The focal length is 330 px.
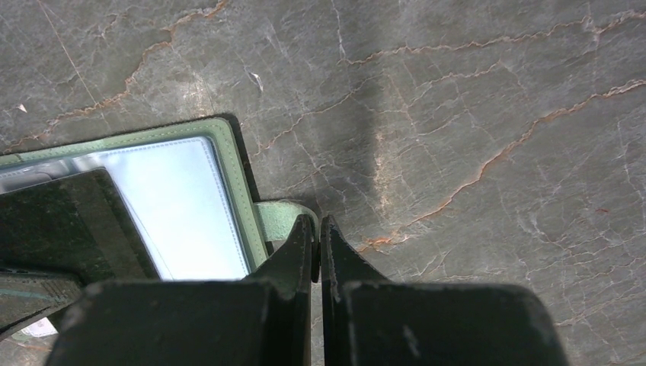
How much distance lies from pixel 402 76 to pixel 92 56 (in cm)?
12.7

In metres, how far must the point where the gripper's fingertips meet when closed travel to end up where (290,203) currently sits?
0.016

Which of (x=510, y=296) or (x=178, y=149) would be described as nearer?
(x=510, y=296)

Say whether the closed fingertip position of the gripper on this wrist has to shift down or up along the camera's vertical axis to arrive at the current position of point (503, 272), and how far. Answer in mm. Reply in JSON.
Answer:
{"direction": "down", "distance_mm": 29}

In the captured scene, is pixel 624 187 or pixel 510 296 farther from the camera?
pixel 624 187

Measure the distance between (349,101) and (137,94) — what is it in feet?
0.295

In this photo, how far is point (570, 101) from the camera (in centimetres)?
13.6

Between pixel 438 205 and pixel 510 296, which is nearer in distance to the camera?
pixel 510 296

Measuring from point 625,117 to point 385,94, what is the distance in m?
0.101

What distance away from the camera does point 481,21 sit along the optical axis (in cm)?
12.5

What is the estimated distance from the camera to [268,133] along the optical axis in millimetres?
145

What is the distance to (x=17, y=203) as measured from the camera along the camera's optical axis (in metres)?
0.143

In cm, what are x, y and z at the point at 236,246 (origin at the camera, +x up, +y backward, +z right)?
(-3.1, -16.2, -4.2)

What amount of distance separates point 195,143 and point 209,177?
0.053 feet

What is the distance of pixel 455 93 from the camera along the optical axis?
13.6 centimetres

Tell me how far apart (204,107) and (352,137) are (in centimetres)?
6.5

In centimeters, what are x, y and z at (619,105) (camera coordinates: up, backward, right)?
(3.3, -13.6, 12.4)

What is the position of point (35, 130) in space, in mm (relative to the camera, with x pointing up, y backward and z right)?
(24, -147, -129)

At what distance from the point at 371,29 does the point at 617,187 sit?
13.4 centimetres

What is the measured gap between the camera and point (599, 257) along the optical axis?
16.6 centimetres

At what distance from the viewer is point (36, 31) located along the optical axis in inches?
5.14

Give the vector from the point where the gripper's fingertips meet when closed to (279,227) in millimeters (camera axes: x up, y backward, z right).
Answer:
(-4, -10, -19)

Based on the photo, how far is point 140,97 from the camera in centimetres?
14.0

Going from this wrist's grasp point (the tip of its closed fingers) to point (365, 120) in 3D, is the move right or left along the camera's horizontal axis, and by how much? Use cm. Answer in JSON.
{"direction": "right", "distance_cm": 2.0}

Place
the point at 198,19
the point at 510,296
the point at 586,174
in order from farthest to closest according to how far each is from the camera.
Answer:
1. the point at 586,174
2. the point at 198,19
3. the point at 510,296

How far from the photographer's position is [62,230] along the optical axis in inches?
5.97

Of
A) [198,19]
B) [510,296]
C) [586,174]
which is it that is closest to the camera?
[510,296]
